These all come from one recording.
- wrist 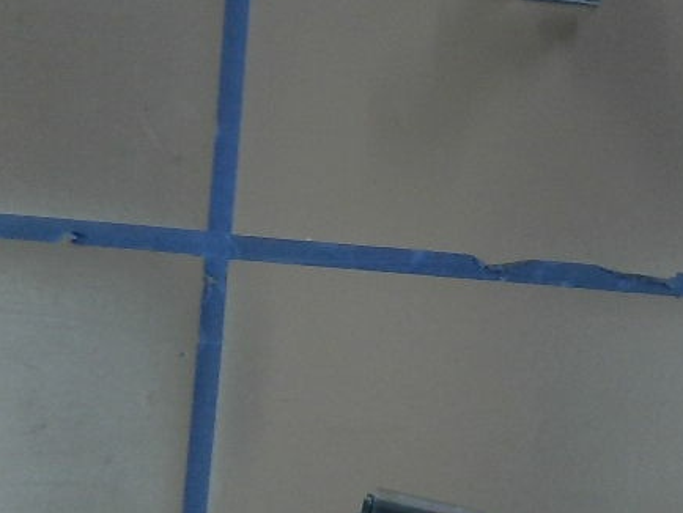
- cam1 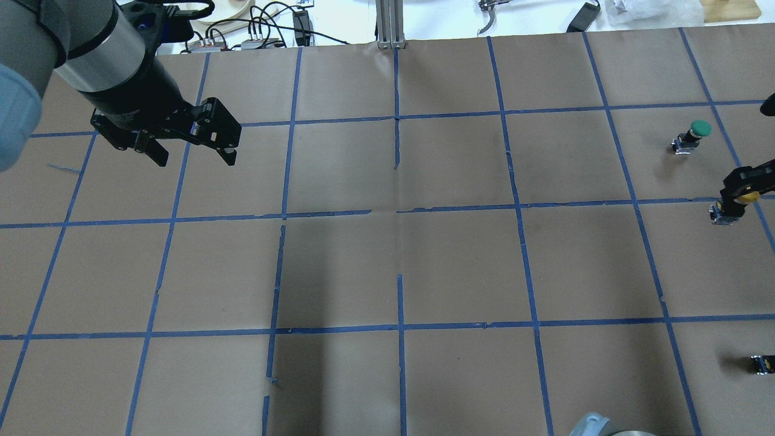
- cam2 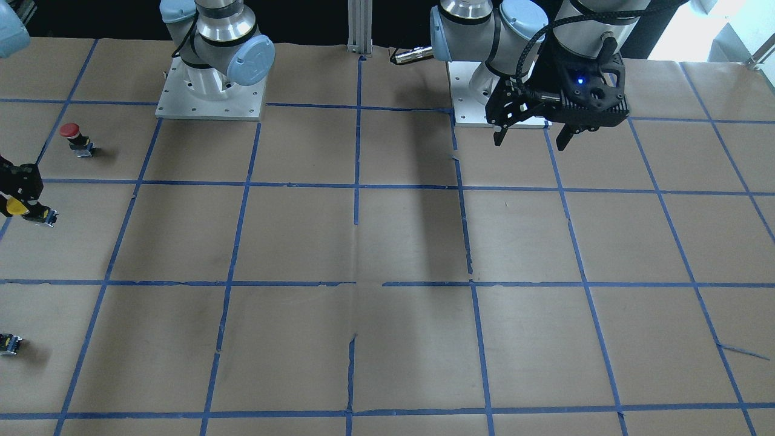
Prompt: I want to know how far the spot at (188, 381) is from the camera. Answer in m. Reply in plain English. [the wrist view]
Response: Its depth is about 0.30 meters.

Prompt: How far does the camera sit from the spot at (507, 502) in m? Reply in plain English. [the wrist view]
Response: It's 0.29 meters away.

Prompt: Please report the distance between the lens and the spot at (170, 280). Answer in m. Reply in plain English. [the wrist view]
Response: Looks like 0.30 meters.

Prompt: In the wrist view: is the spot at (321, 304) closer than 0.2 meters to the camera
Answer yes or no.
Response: no

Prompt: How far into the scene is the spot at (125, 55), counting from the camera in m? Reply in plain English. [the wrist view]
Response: I'd say 0.30 meters.

